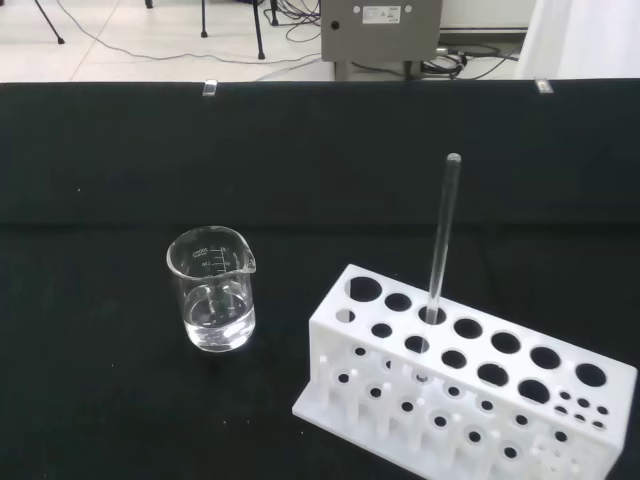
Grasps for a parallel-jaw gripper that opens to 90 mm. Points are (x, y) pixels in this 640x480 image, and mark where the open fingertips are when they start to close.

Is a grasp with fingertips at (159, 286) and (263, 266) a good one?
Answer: Yes

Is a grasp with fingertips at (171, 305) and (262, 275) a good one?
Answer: Yes

